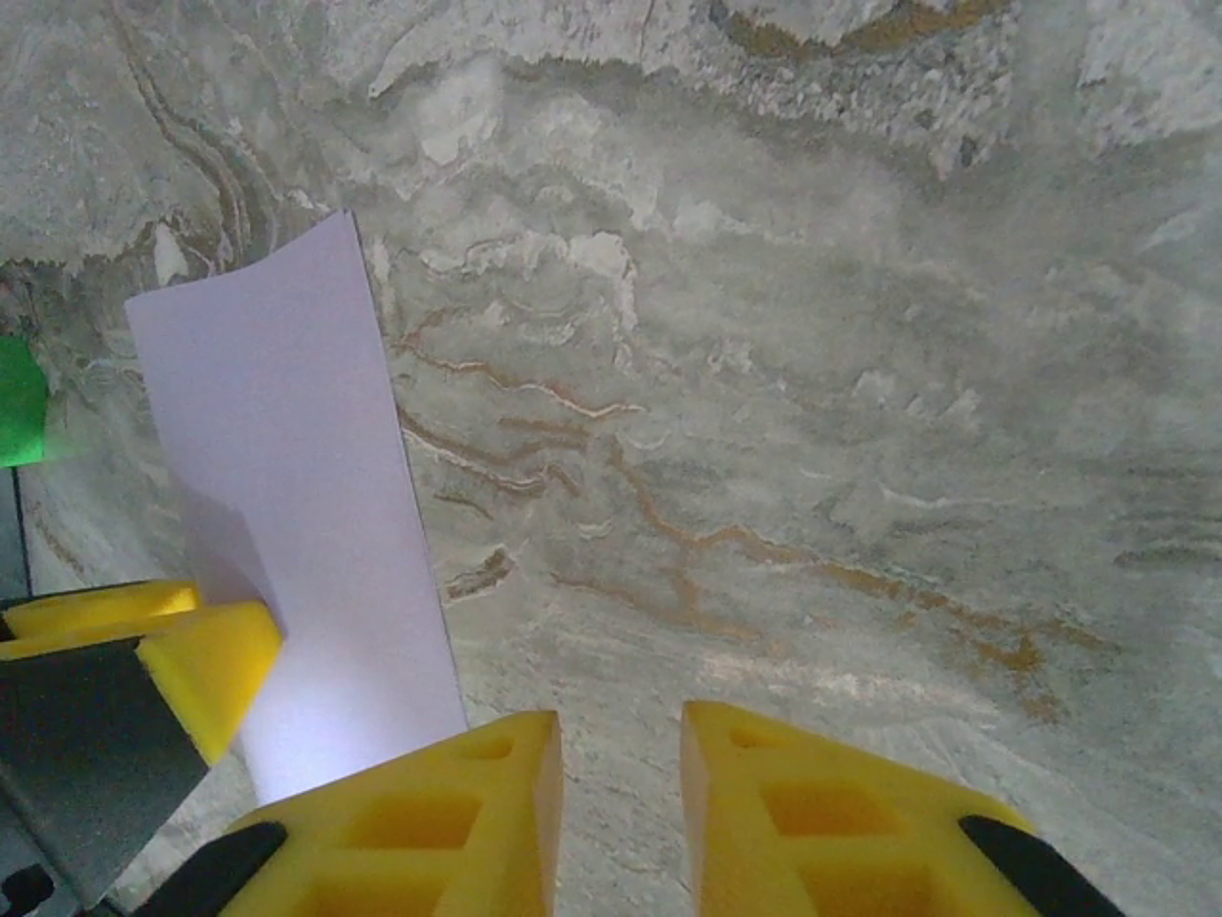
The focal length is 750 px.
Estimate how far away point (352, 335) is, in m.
0.172
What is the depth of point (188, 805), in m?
0.306
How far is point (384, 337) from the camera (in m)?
0.165
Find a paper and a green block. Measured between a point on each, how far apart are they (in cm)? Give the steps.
Paper: pixel (260, 358), depth ≈ 20.0 cm
Green block: pixel (23, 386), depth ≈ 30.9 cm
Gap across the image ≈ 15.2 cm
Depth gap = 30.9 - 20.0 = 10.9 cm
Straight-line distance = √(gap across the image² + depth gap²) = √(15.2² + 10.9²) = 18.7 cm
